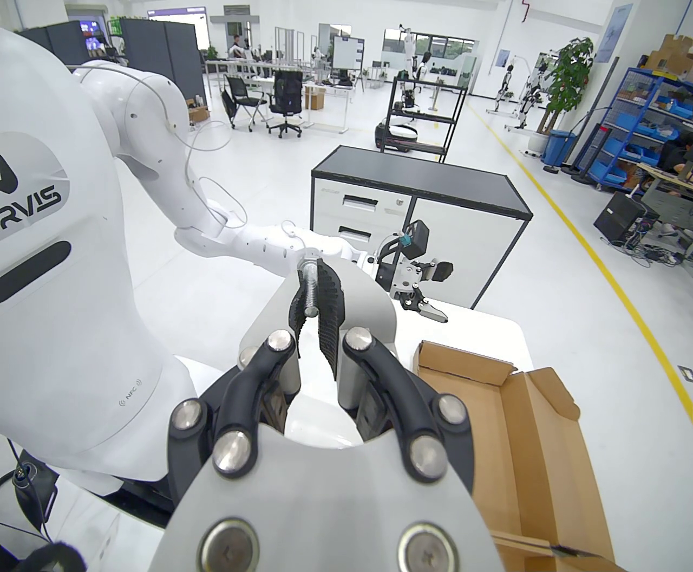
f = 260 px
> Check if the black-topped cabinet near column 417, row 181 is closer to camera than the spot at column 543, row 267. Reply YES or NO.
YES
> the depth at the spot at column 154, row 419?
Roughly 38 centimetres
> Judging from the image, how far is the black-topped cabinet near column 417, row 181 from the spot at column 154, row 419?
Roughly 90 centimetres
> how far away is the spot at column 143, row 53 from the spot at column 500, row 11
Roughly 602 centimetres
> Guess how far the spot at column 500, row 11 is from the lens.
Roughly 422 centimetres
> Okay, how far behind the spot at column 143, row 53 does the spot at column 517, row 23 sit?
Roughly 78 centimetres
